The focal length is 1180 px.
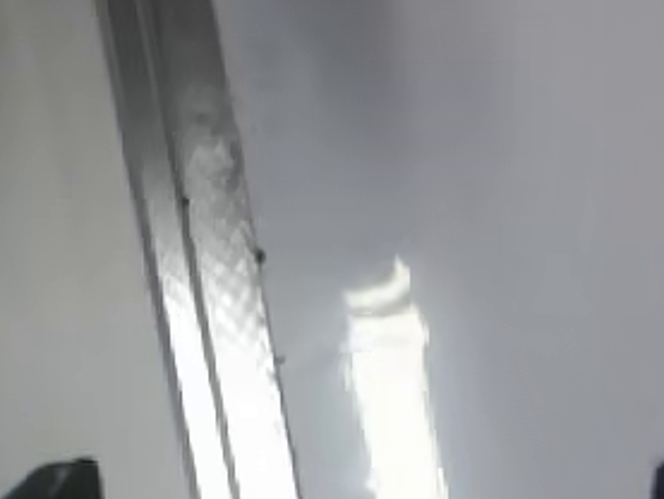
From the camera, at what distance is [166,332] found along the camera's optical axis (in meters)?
0.20

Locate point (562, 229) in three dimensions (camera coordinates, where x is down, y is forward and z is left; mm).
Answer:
(-4, 210, -41)

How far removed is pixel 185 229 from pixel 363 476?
55 millimetres

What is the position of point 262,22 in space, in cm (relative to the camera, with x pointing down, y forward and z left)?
(-3.8, 19.6, 1.2)

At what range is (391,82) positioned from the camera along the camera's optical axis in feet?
0.66

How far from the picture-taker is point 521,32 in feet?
0.66

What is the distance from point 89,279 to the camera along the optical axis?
7.94 inches

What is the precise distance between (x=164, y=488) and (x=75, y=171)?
2.30 inches

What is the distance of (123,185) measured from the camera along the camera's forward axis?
199 millimetres

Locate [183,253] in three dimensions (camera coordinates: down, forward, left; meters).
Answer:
(0.001, 0.202, 0.026)

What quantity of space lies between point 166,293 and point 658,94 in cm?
9.3

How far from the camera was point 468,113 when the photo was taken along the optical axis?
0.20m

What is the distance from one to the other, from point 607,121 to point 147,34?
0.08m

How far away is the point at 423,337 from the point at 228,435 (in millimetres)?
39

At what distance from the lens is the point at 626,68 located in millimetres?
205

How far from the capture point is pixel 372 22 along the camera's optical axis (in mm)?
198

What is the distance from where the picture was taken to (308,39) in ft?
0.65
